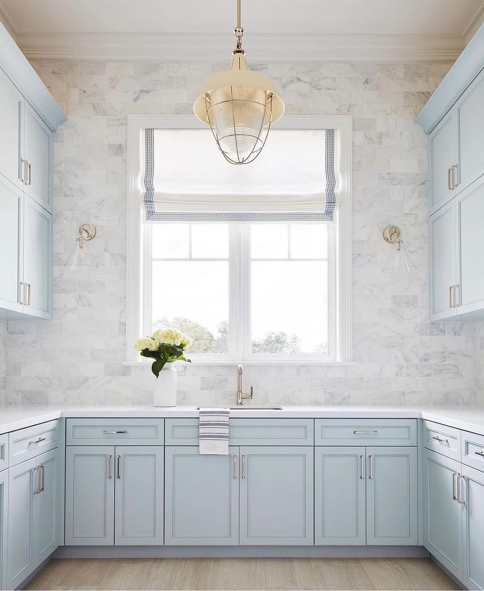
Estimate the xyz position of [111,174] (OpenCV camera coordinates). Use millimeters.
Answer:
(-890, -824, 3797)

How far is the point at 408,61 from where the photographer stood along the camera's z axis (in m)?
3.85

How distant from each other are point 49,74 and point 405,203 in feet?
8.55

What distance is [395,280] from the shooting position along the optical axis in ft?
12.4

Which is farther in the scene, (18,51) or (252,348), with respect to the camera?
(252,348)

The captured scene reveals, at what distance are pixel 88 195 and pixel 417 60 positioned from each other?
8.03 ft

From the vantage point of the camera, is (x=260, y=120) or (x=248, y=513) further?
(x=248, y=513)

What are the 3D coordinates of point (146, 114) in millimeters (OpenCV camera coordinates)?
(-654, -1242, 3811)

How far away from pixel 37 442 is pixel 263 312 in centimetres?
170

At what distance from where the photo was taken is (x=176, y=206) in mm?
3797

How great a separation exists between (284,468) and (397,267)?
1465mm

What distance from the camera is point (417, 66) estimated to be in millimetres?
3861

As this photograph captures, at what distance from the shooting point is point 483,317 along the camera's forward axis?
3412 millimetres

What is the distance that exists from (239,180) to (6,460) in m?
2.29

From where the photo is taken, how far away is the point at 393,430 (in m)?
3.20

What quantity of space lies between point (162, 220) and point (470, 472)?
7.92ft

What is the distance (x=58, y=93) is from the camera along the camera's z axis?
3.83 m

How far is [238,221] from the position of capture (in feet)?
12.5

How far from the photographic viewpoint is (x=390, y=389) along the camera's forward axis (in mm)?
3723

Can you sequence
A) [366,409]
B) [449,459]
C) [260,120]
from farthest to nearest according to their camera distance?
[366,409]
[449,459]
[260,120]

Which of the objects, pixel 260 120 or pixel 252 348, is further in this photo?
pixel 252 348

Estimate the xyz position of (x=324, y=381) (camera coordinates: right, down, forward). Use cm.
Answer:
(55, 58, 372)

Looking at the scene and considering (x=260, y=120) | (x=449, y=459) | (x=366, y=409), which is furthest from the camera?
(x=366, y=409)
